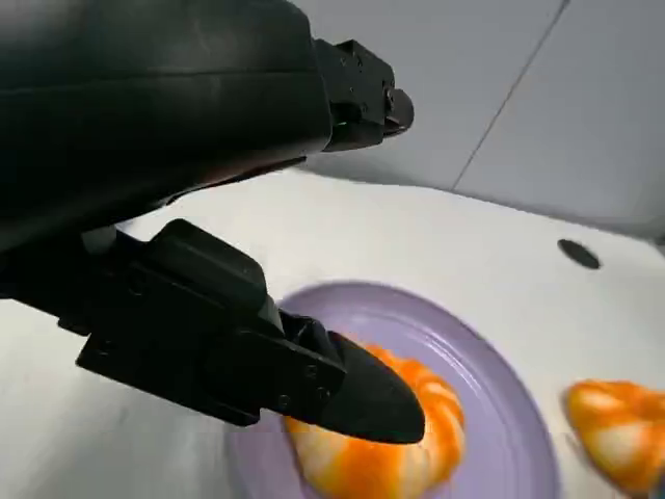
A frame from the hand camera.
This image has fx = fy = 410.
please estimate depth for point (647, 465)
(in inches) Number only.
9.4

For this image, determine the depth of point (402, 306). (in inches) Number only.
12.0

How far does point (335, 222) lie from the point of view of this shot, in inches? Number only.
15.8

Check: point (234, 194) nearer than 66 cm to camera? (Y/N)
Y

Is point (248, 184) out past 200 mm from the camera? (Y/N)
Y

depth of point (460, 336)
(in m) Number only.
0.293

